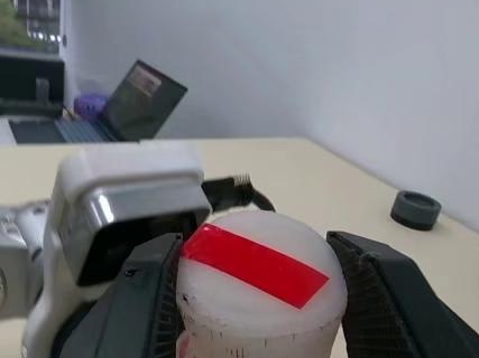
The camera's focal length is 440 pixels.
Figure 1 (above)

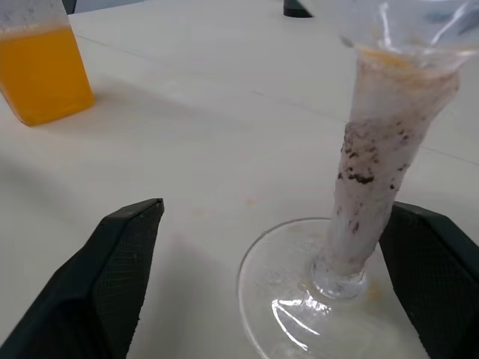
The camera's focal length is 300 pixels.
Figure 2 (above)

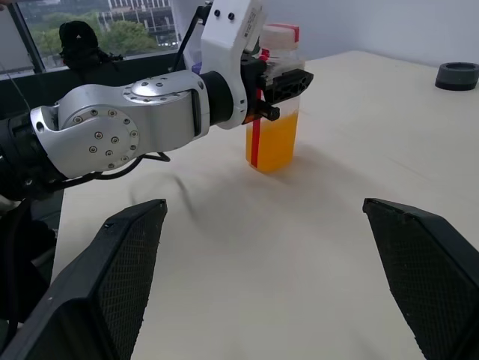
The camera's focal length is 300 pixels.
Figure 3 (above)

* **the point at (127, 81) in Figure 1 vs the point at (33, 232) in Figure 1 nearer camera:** The point at (33, 232) in Figure 1
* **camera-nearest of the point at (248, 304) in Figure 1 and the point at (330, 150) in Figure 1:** The point at (248, 304) in Figure 1
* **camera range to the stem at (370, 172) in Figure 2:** 6.5 cm
